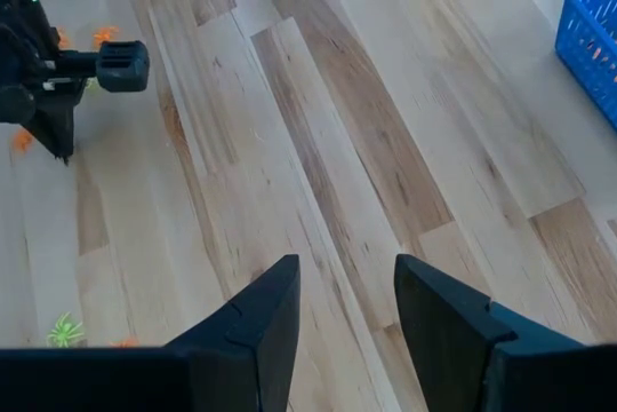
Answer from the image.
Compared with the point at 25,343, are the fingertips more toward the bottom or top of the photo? top
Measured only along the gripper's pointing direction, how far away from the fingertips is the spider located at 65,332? 15.8 cm
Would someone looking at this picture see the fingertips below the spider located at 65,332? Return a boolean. false
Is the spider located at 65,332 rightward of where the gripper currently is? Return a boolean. false
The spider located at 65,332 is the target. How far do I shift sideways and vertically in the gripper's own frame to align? left: 22.4 cm / down: 15.4 cm
